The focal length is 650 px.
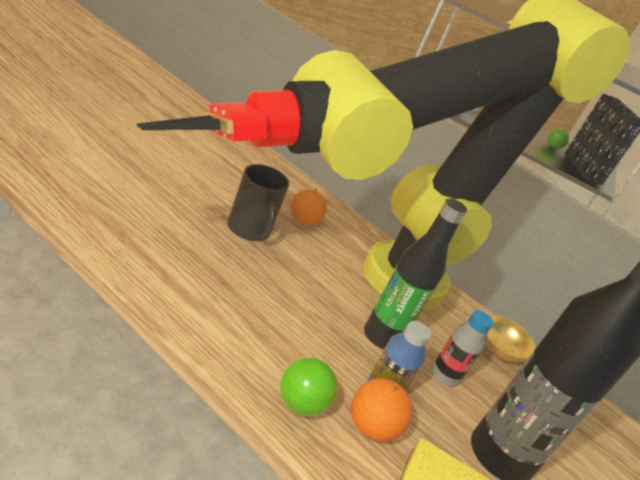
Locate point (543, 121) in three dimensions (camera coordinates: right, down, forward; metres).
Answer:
(0.303, -0.161, 0.885)

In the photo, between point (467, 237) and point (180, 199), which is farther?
point (180, 199)

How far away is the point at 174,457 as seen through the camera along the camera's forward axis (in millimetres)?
1679

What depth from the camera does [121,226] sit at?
3.018 feet

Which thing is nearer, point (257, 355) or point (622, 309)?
point (622, 309)

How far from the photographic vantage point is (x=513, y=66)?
0.791m

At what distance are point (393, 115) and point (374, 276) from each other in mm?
349

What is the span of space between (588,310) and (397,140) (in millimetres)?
275

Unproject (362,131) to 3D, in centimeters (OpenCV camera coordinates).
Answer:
(4.6, -11.8, 71.1)

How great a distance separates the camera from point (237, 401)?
2.441 ft

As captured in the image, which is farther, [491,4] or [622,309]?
[491,4]

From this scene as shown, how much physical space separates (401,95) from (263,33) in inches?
36.54

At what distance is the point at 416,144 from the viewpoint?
1.408 metres

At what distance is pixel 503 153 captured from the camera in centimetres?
89.4

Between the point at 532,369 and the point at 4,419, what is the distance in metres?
1.362

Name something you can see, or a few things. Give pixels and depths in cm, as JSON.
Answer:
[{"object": "mug", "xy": [257, 202], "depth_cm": 96.2}]

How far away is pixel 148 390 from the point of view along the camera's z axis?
181.7 centimetres

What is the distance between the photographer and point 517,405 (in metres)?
0.752
